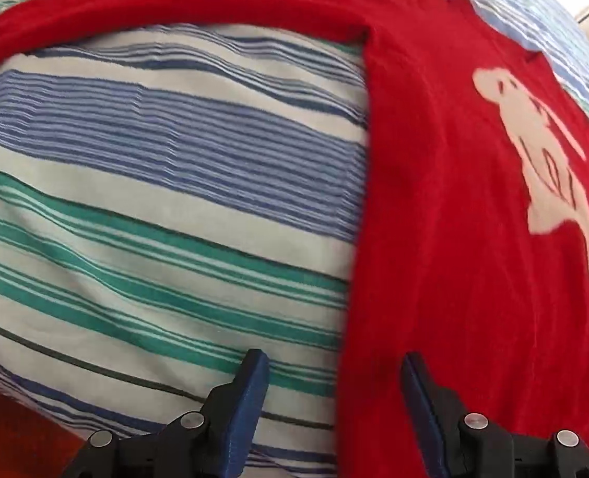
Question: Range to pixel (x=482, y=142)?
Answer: 167 millimetres, roughly.

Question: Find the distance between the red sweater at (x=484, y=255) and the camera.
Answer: Close to 137 millimetres.

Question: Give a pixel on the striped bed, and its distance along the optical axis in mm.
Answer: (x=129, y=203), 110 millimetres

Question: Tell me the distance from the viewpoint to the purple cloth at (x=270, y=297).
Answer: I can't find the purple cloth in this picture.

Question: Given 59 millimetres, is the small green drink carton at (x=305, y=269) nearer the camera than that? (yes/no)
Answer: I don't see a small green drink carton.

